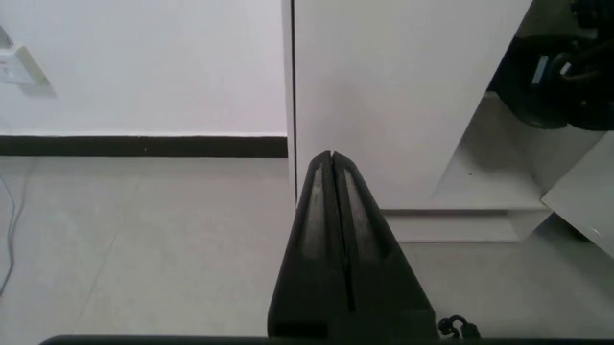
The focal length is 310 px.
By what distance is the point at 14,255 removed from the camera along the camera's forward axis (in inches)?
23.27

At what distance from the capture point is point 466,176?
55.4cm

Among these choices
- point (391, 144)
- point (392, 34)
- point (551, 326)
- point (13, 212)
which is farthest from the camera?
point (13, 212)

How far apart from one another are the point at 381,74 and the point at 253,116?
15.30 inches

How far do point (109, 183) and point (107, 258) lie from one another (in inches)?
7.29

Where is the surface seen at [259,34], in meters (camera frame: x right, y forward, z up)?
(-0.079, 0.539, 0.248)

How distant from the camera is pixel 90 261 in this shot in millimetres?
584

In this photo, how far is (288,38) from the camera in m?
0.30

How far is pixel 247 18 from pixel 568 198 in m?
0.59

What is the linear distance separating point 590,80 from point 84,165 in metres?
0.91

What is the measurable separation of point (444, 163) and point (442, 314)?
0.28 m

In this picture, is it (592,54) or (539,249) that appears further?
(539,249)

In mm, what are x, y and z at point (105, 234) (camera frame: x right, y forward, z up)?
(-400, 618, -114)

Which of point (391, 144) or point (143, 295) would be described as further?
point (143, 295)

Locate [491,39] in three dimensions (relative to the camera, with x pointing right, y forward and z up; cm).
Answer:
(18.4, 30.2, 13.6)

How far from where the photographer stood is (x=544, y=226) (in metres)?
0.65

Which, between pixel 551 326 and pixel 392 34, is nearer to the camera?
pixel 392 34

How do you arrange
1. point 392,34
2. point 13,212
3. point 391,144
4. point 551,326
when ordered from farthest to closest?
point 13,212 → point 551,326 → point 391,144 → point 392,34

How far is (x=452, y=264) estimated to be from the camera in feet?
1.96

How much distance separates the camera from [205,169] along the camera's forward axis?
71.8 cm

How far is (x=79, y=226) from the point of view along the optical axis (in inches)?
24.72

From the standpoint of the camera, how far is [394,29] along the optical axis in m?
0.29

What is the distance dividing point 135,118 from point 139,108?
29 millimetres
